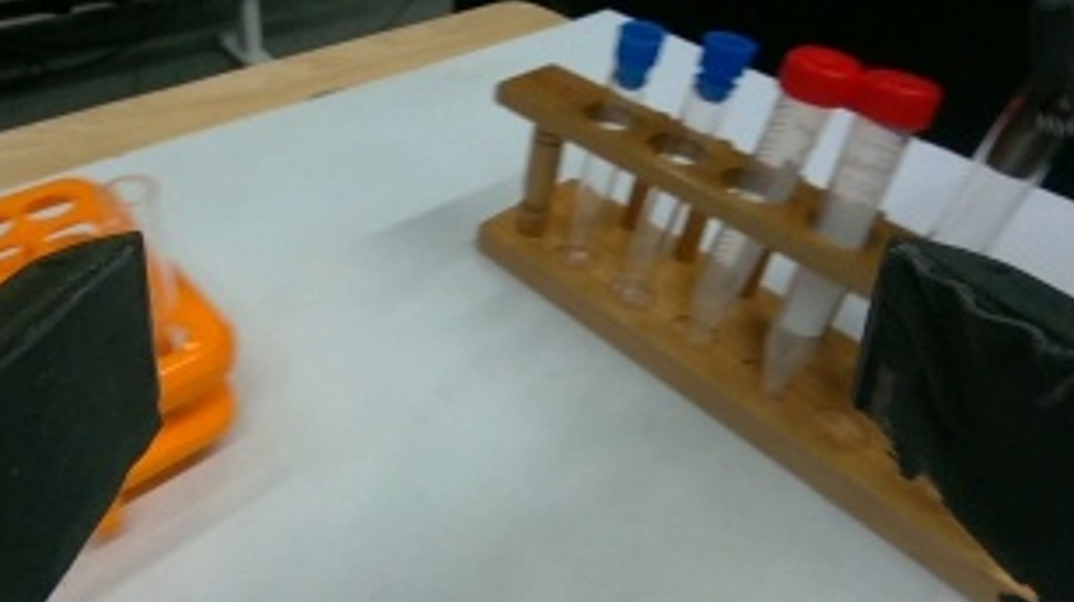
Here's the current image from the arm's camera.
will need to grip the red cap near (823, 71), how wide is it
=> 0.021m
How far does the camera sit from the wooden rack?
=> 0.264m
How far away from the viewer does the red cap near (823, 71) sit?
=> 0.219m
